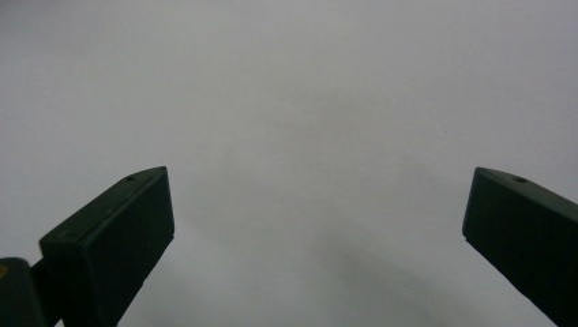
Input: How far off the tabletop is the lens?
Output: 15.2 centimeters.
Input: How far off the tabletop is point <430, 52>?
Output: 0.0 centimeters.
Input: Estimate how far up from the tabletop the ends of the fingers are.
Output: 5.0 centimeters.
